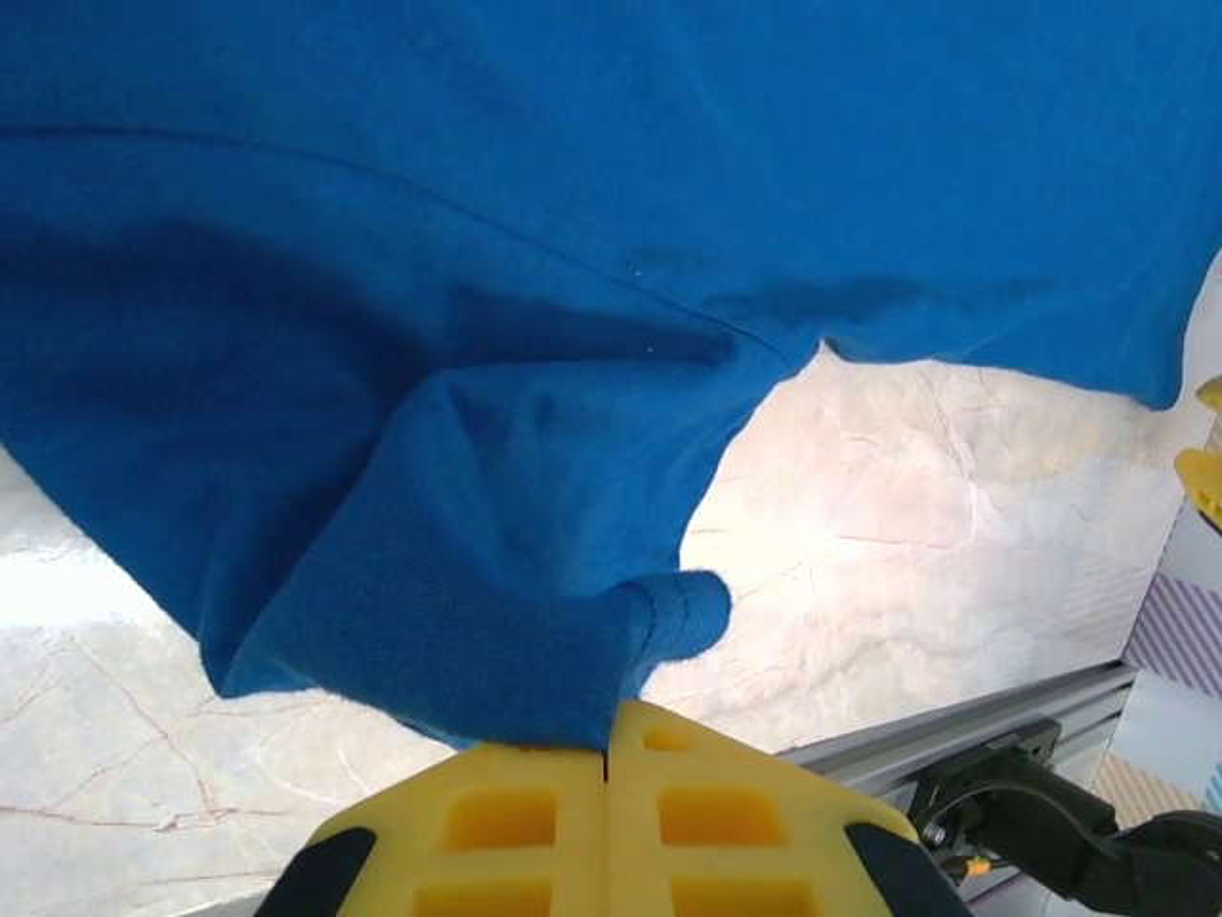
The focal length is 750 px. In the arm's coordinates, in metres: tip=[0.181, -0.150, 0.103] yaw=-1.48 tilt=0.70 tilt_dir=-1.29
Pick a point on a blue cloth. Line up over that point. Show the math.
Blue cloth: pixel (478, 631)
Where the gripper would land: (337, 527)
Error right in the picture ≈ -0.012 m (as if seen from straight overhead; perspective puts the point's pixel right of the landing spot)
Error up in the picture ≈ 0.016 m (as if seen from straight overhead; perspective puts the point's pixel below the landing spot)
Picture right, in the arm's axes = (cos(yaw), sin(yaw)) = (cos(-1.48), sin(-1.48)) = (0.091, -0.996)
Picture up, in the arm's axes = (-sin(yaw), cos(yaw)) = (0.996, 0.091)
Move = error right · picture right + error up · picture up = -0.012 · (0.091, -0.996) + 0.016 · (0.996, 0.091) = (0.015, 0.013) m
Target = tip + move = (0.181, -0.150) + (0.015, 0.013) = (0.196, -0.137) m
Length of the move = √(0.015² + 0.013²) = 0.01985 m
Lined up before the move (within 0.02 m)? 0.01985 < 0.02, so yes
